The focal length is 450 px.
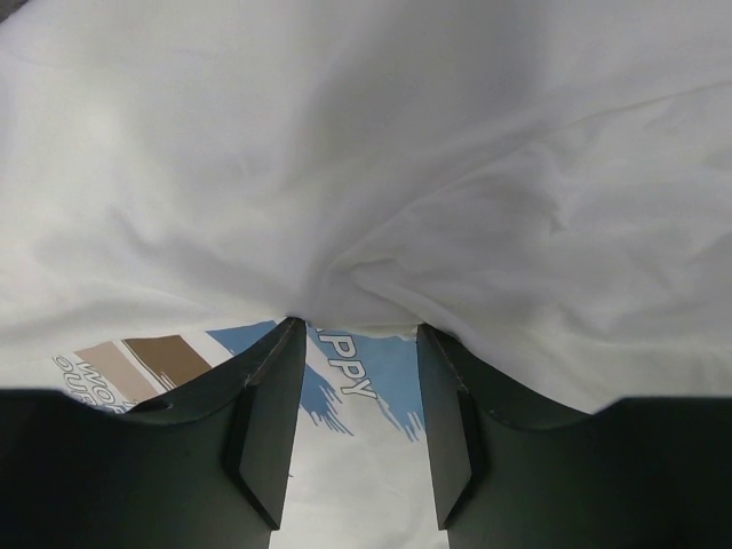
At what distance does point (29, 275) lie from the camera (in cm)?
20.8

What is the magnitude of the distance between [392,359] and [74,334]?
0.162 m

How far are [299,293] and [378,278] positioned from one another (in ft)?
0.098

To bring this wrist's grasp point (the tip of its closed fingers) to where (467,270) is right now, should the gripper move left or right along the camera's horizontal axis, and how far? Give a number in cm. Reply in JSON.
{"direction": "right", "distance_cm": 3.2}

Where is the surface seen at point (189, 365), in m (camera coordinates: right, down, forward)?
(-0.082, 0.042, 0.204)

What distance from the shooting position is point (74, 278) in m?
0.199

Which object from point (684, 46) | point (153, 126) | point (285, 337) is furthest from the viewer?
point (153, 126)

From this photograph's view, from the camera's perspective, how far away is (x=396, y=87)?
0.113m

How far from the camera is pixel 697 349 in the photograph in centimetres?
11.8

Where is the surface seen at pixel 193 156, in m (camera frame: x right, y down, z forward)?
(-0.058, -0.039, 0.148)

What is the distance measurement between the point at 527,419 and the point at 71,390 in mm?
268

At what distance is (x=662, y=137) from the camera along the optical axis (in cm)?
9.9

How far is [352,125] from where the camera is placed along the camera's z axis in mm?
123

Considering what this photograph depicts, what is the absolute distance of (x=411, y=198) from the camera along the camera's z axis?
12.7cm

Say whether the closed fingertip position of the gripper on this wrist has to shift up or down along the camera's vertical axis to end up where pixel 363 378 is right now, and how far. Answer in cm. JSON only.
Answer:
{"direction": "down", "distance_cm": 2.1}

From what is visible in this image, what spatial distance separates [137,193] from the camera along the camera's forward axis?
0.535ft

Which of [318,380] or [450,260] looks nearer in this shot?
[450,260]

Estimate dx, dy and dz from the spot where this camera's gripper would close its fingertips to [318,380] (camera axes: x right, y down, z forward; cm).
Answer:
(-1.7, 2.4, 2.8)

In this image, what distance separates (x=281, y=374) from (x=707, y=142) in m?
0.111

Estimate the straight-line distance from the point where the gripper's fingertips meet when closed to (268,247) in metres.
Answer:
0.041

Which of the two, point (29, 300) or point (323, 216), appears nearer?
point (323, 216)

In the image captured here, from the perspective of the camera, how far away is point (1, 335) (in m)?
0.237

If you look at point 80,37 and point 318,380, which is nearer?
point 80,37

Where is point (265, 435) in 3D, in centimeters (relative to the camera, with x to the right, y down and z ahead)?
(-2.1, 3.4, 9.4)

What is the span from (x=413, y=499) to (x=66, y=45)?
214 mm

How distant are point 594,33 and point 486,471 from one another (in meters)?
0.090

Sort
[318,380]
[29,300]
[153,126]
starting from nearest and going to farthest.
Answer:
1. [153,126]
2. [318,380]
3. [29,300]
